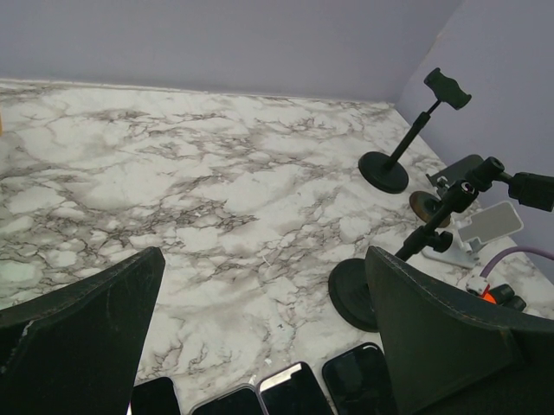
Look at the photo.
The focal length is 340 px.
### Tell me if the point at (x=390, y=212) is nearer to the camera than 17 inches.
No

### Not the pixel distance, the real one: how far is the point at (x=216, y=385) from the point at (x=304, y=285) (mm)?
Approximately 174 millimeters

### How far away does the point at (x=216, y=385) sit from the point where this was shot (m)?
Approximately 0.358 meters

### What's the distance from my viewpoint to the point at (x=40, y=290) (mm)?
Approximately 359 millimeters

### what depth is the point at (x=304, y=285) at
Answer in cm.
Approximately 47.4 centimeters

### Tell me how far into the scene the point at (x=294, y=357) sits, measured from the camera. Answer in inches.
Approximately 15.9 inches

